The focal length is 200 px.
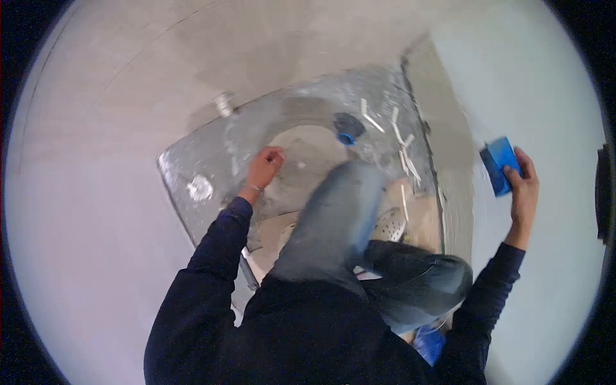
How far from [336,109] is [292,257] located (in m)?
0.48

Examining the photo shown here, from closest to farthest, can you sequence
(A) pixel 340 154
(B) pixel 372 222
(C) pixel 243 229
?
(C) pixel 243 229 → (B) pixel 372 222 → (A) pixel 340 154

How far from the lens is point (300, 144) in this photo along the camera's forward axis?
0.61 metres

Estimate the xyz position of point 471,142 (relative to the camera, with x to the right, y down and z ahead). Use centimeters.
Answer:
(45.1, -14.3, 40.1)

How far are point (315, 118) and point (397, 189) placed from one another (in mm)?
396

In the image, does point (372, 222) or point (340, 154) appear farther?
point (340, 154)

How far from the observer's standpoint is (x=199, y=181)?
66.2cm

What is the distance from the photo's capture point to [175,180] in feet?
2.12

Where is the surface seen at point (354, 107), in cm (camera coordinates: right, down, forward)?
(15.4, -29.5, 61.8)

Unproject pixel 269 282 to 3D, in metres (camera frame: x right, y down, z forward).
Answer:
(-0.093, 0.204, 0.422)

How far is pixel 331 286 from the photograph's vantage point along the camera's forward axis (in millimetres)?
398

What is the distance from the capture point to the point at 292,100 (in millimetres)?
605

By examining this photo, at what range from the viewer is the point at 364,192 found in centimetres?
41.7

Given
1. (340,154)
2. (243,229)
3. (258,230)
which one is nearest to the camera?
(243,229)

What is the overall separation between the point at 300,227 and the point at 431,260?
1.045ft

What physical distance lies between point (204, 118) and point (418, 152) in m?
0.78

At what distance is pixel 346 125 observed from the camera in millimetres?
625

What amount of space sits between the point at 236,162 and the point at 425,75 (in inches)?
27.76

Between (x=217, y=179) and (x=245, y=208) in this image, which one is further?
(x=217, y=179)

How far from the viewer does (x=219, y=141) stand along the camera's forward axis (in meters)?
0.64

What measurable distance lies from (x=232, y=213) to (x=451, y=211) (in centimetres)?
74.9

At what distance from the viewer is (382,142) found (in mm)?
654
